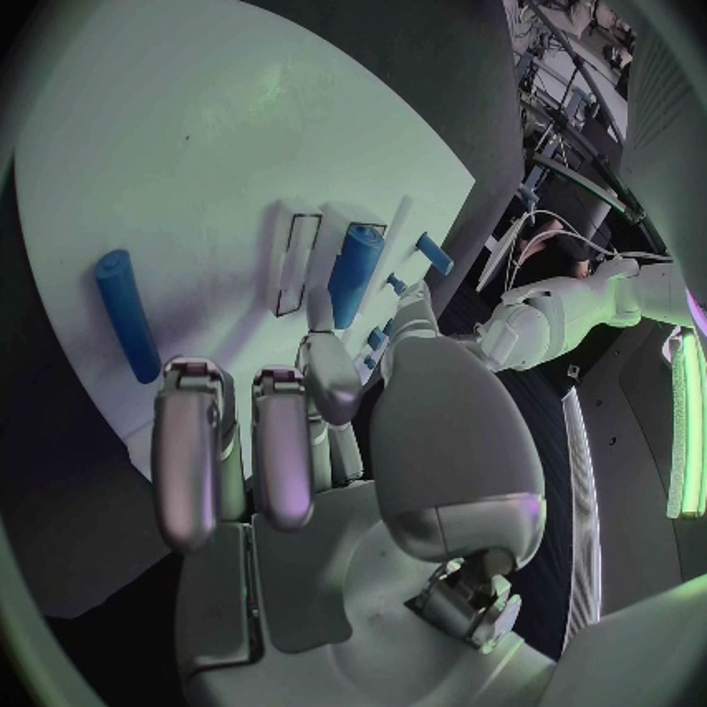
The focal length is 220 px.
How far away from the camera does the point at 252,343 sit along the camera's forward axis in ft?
0.49

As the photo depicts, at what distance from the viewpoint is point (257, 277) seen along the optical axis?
11.9 centimetres

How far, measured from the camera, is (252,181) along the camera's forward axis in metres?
0.08

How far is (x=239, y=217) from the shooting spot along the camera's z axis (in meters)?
0.09

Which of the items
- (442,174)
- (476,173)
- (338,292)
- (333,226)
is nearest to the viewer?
(333,226)

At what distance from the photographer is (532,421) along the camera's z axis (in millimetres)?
1584

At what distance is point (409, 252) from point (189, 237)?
0.21m

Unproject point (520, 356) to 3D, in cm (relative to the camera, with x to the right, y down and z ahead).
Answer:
(26.8, 0.4, 29.8)

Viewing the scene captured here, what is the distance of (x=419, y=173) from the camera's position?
0.522 ft

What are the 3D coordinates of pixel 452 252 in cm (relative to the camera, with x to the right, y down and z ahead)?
(18.7, -15.4, 38.1)

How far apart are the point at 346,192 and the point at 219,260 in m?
0.08

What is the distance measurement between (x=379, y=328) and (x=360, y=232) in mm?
191

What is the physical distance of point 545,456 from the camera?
142.2 cm

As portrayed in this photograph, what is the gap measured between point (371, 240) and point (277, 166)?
6.3 centimetres

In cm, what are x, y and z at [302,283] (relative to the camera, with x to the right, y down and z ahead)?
(-3.1, -3.4, 13.1)

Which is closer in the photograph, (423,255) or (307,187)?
(307,187)

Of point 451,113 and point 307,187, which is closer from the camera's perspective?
point 307,187

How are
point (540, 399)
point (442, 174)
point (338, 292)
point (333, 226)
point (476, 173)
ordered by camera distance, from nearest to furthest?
point (333, 226) → point (338, 292) → point (442, 174) → point (476, 173) → point (540, 399)

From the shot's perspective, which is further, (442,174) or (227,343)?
(442,174)

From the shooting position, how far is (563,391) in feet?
7.61

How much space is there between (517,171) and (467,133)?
375 mm

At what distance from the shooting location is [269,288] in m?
0.13
